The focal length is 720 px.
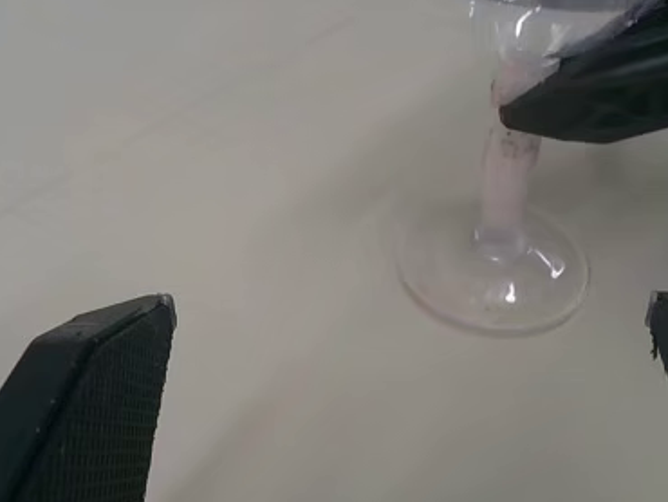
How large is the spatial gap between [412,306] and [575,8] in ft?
0.340

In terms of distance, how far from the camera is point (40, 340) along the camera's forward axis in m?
0.080

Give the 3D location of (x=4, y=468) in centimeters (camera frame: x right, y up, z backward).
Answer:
(-2.8, -1.9, -6.1)

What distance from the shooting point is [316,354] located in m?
0.210

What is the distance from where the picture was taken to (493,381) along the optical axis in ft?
0.667

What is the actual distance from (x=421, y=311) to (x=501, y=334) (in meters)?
0.026

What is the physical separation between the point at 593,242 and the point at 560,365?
0.056 m

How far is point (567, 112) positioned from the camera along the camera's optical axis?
0.172m

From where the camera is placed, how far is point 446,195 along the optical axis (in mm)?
261

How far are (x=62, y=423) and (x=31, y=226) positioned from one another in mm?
201

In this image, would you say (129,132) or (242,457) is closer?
(242,457)

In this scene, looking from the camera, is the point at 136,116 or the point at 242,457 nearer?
the point at 242,457

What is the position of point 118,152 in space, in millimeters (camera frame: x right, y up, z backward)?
(-85, 38, -281)

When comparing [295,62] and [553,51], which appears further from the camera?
[295,62]

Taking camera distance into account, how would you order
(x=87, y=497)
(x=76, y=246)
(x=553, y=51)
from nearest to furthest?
1. (x=87, y=497)
2. (x=553, y=51)
3. (x=76, y=246)

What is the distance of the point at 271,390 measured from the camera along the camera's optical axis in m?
0.199

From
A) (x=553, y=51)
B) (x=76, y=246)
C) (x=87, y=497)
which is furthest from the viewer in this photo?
(x=76, y=246)

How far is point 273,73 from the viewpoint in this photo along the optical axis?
0.325m

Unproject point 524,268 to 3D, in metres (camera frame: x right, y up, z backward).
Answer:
(0.063, -0.006, -0.234)

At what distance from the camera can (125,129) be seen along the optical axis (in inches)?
11.51

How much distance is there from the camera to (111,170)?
0.894ft

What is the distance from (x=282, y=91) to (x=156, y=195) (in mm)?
84
